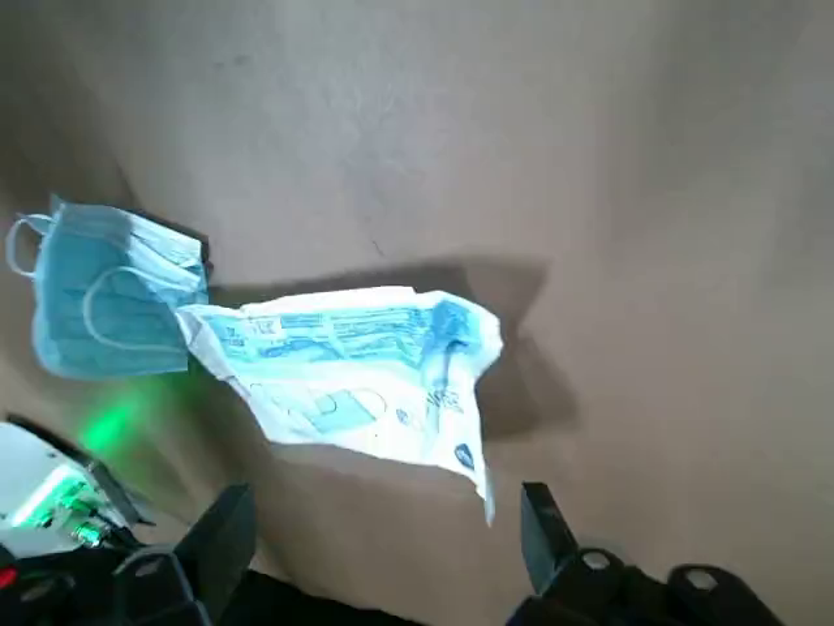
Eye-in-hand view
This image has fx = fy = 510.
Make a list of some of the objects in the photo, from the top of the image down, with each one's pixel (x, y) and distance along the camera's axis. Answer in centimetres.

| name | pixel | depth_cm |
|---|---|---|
| blue face mask | [108, 282] | 31.0 |
| white plastic package | [379, 372] | 28.8 |

